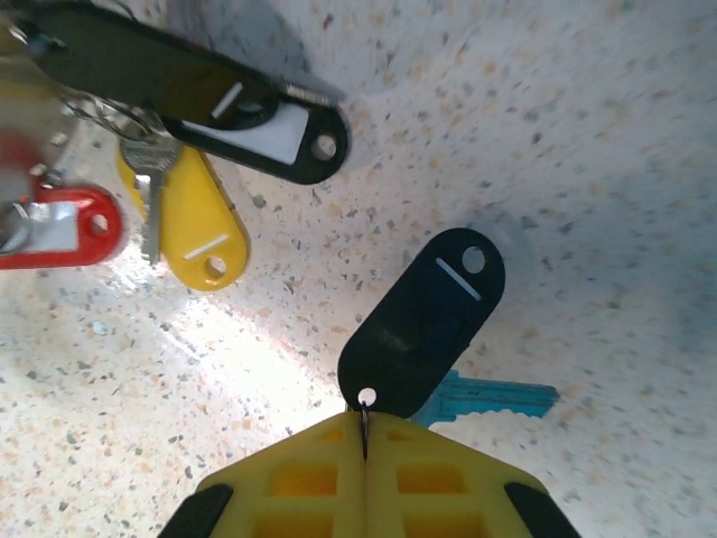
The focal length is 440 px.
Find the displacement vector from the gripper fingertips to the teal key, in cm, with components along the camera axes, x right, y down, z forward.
(3.4, -0.2, 2.4)
